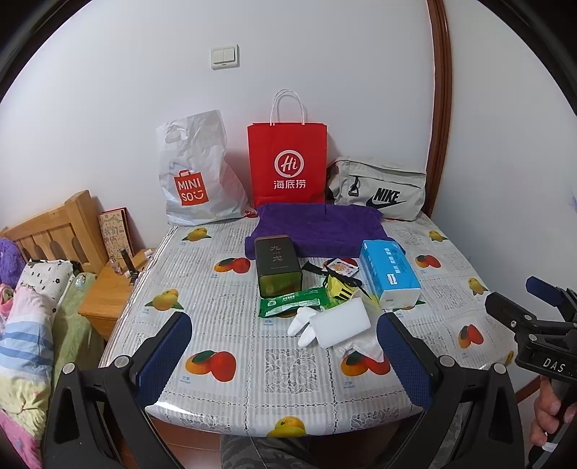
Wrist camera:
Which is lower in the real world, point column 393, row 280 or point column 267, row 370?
Point column 267, row 370 is lower.
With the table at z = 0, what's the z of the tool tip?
I'd estimate 219 millimeters.
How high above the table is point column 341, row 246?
It's 30 millimeters up.
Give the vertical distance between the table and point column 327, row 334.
It's 48 millimeters up.
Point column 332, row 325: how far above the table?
Its height is 58 millimeters.
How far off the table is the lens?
It's 326 millimeters up.
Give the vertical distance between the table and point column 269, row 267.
It's 60 millimeters up.
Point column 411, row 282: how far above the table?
Its height is 55 millimeters.
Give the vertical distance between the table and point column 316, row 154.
It's 186 millimeters up.
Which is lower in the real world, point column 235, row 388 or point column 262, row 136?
Point column 235, row 388 is lower.
